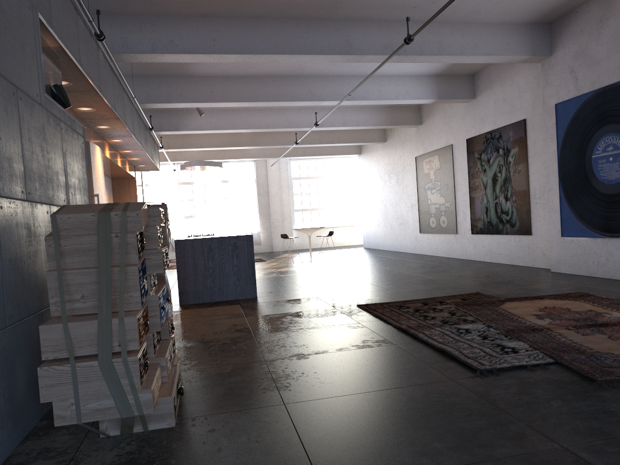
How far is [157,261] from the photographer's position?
11.0 feet

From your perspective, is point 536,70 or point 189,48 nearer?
point 189,48

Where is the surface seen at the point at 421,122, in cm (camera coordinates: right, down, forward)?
(235, -323, 1422)

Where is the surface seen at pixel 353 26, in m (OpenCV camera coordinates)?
(0.30, -3.16, 7.78)

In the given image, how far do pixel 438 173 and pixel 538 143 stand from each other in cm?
414

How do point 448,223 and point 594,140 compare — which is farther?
point 448,223

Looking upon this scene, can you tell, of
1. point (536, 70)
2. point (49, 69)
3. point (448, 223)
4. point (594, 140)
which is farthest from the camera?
point (448, 223)

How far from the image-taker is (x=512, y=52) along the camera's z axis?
838 cm

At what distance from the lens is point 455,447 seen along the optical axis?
247cm

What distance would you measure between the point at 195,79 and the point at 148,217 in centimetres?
740

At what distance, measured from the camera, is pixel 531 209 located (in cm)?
972

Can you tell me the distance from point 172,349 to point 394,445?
2.14 meters

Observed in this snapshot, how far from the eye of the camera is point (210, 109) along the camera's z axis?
42.6 ft

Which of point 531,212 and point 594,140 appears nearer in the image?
point 594,140

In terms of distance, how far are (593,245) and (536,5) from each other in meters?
3.57

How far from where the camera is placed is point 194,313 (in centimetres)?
695

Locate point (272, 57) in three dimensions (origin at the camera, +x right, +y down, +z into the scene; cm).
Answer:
(-86, -267, 764)

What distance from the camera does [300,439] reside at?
8.83ft

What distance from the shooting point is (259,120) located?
13.3 meters

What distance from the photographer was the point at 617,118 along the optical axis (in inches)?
286

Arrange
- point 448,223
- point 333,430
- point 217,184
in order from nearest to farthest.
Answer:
point 333,430, point 448,223, point 217,184

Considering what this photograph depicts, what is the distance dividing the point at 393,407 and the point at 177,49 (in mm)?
6008

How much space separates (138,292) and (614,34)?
717cm
